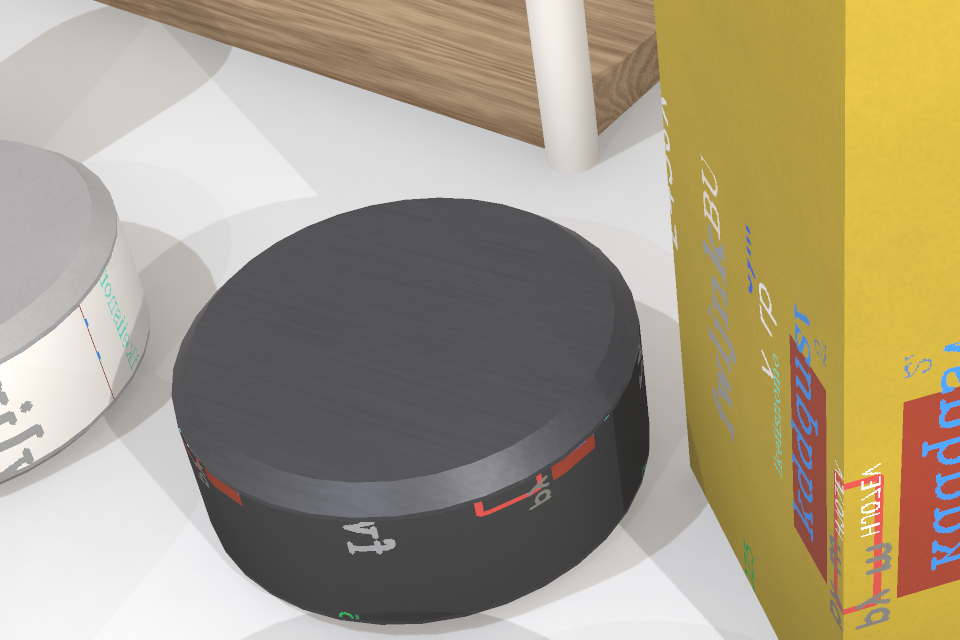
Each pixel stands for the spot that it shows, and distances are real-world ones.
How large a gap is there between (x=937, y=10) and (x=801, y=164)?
30 mm

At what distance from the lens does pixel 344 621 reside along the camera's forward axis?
0.30 metres

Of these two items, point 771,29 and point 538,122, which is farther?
point 538,122

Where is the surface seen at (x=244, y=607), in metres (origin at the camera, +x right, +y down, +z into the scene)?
(-0.042, 0.052, 0.307)

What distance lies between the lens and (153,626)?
30.7 cm

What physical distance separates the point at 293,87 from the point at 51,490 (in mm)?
144

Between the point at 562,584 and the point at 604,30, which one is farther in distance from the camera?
the point at 604,30

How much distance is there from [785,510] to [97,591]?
13.1cm

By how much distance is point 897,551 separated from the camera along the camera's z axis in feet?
0.77

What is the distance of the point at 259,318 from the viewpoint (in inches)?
12.33

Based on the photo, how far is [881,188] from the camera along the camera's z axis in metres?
0.20

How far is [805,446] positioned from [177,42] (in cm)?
27.7

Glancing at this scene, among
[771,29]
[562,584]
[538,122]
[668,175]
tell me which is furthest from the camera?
[538,122]

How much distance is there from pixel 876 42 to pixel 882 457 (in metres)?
0.06

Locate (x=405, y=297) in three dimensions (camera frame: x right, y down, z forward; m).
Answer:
(-0.014, -0.004, 0.312)

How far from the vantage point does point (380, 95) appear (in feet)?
1.42

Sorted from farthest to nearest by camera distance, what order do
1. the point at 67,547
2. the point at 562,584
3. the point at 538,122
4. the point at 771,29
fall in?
1. the point at 538,122
2. the point at 67,547
3. the point at 562,584
4. the point at 771,29

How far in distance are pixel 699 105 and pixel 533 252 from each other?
78 millimetres

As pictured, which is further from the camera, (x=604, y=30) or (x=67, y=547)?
(x=604, y=30)

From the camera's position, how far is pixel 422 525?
27.8 centimetres

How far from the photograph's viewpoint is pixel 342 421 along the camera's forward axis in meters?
0.29

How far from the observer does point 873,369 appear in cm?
21.3

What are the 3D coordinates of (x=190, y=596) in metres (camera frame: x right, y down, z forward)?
(-0.053, 0.050, 0.311)
